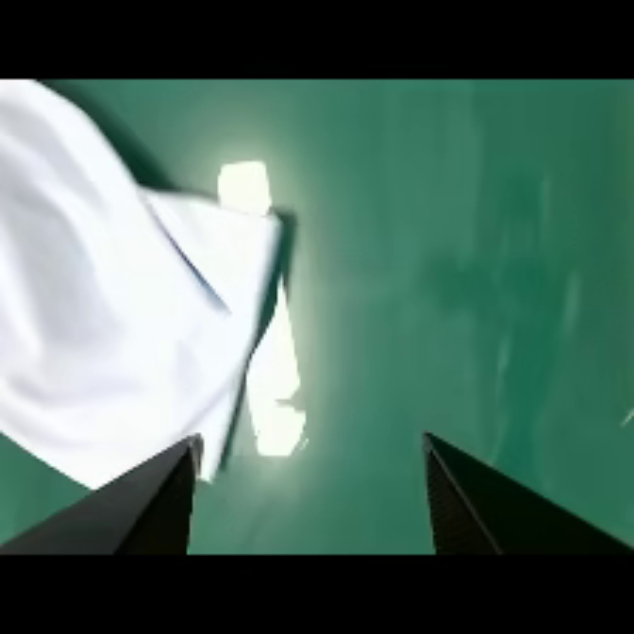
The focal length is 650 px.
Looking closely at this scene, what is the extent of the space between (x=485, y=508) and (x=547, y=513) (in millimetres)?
11

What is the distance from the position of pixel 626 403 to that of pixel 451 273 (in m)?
0.108

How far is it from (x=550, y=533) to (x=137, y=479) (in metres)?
0.080

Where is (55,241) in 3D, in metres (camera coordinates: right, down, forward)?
(-0.124, -0.062, 0.365)

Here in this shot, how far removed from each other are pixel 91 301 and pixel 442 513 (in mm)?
275

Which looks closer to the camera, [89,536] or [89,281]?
[89,536]

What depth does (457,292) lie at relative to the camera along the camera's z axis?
338mm

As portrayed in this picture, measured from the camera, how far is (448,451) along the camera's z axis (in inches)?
5.91

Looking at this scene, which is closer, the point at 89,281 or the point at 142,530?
the point at 142,530

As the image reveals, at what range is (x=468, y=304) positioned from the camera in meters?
0.338

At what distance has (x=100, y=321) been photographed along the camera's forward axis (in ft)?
1.227

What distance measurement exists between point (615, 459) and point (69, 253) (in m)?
0.313

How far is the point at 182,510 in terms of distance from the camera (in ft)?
0.501

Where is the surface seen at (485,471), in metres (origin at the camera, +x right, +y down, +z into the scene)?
(0.045, 0.025, 0.138)

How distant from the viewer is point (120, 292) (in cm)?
36.9

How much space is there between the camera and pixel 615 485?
1.103 feet

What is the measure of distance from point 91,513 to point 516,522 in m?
0.076

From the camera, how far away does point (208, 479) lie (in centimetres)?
39.1

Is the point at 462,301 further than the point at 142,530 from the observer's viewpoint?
Yes

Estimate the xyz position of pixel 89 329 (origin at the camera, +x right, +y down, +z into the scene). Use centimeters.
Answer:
(-10.8, -1.3, 37.6)

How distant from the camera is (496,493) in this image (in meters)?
0.126
